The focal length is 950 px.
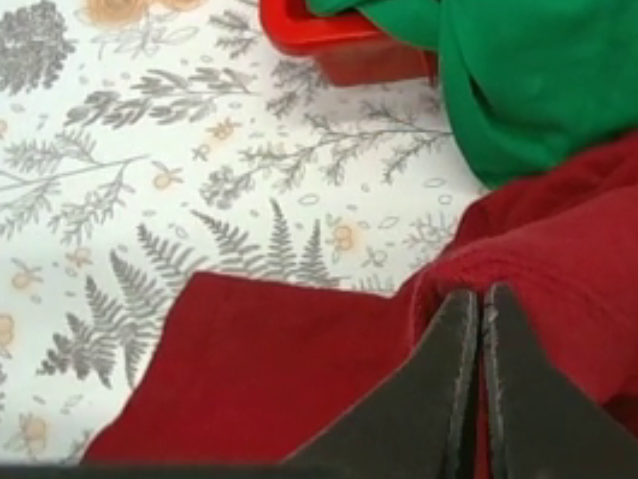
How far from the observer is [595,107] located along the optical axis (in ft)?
1.421

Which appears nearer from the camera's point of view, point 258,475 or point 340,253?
point 258,475

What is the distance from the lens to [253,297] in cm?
49.1

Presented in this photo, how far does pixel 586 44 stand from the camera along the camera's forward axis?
0.413 m

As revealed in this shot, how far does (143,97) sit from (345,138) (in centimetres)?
12.1

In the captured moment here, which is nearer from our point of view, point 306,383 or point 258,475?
point 258,475

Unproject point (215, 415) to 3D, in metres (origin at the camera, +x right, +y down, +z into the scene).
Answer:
(-0.048, 0.084, 0.479)

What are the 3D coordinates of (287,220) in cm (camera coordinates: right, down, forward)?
(-1.5, -1.1, 50.7)

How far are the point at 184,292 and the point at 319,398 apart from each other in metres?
0.093

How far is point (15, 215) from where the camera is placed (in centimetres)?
54.6

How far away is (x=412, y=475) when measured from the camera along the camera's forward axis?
7.9 centimetres

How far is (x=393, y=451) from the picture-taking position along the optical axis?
85 millimetres

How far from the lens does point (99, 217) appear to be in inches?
21.01

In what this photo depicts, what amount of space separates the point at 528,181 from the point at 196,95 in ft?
0.655

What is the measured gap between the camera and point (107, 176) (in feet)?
1.777

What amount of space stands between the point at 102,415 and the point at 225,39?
0.708 ft

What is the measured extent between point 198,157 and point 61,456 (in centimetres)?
16.5

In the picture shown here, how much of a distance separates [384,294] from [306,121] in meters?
0.110

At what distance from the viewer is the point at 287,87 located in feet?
1.755

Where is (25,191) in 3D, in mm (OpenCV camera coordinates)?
(-157, -27, 551)
